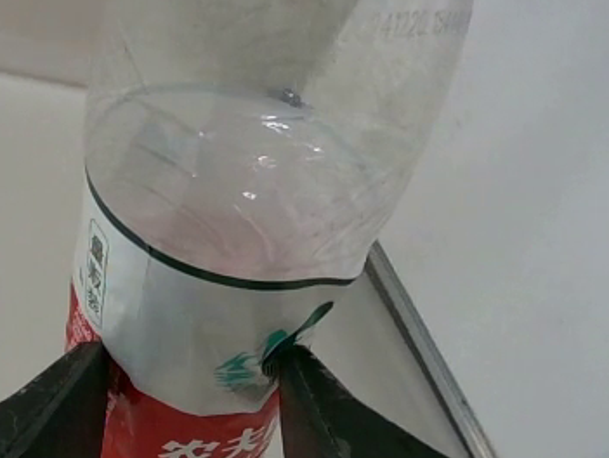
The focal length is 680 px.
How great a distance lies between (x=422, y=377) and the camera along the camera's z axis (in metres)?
0.678

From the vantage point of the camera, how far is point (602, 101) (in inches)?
19.83

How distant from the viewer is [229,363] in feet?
0.436

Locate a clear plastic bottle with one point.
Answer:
(262, 120)

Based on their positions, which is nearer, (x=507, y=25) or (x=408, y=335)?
(x=507, y=25)

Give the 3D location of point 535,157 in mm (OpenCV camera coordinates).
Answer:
(173, -53, 539)

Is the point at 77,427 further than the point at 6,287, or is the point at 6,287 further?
the point at 6,287

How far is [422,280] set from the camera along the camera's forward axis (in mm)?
613

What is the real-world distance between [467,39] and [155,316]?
527 mm

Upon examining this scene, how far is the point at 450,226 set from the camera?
59.5 centimetres

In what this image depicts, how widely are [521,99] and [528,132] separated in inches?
1.07

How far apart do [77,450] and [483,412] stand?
1.625ft

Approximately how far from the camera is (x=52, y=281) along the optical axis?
494 mm

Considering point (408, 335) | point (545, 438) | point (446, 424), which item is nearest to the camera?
point (545, 438)

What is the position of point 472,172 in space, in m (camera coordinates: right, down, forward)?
(0.137, -0.045, 0.583)

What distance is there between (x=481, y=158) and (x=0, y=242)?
38.6cm

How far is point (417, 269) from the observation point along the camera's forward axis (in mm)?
620

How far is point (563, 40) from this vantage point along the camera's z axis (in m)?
0.531
